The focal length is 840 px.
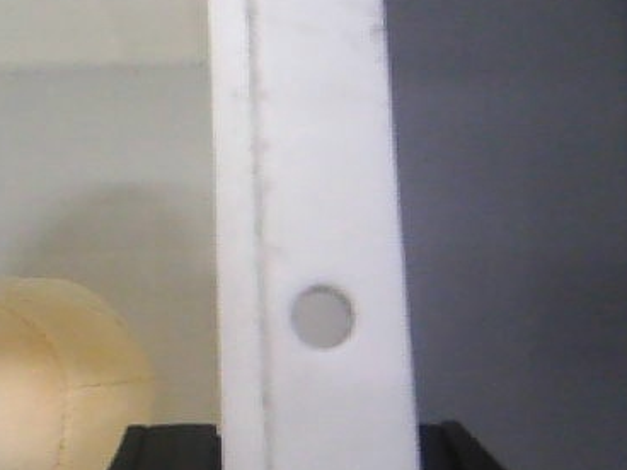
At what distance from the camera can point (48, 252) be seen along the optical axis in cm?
29.7

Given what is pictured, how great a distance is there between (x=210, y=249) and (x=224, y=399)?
0.22 m

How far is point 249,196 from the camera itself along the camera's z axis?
0.269 feet

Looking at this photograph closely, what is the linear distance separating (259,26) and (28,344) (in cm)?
16.3

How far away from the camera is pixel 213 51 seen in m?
0.09

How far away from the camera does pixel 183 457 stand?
0.10 metres

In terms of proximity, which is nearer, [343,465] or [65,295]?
[343,465]

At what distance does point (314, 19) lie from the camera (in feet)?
0.28

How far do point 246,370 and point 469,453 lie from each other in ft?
0.11

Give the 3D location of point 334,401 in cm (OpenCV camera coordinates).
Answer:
(0.2, 1.5, 7.8)

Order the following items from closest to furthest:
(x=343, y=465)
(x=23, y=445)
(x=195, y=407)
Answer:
(x=343, y=465) → (x=23, y=445) → (x=195, y=407)

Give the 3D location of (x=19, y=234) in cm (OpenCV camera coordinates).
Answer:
(-10.5, 0.0, 29.9)

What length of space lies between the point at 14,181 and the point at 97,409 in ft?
0.37

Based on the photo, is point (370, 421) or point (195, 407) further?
point (195, 407)

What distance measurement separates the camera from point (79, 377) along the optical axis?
0.23 metres

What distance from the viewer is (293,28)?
8.6 cm

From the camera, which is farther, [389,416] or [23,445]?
[23,445]

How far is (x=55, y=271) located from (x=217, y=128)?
227 mm

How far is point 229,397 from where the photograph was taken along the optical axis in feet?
0.26

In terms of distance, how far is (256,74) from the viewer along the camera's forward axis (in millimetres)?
85

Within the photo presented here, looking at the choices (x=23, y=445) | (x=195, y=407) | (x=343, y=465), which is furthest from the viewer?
(x=195, y=407)

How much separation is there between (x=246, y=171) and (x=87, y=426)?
0.16 metres

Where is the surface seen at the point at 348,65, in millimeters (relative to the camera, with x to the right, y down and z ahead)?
(3, -17, 86)
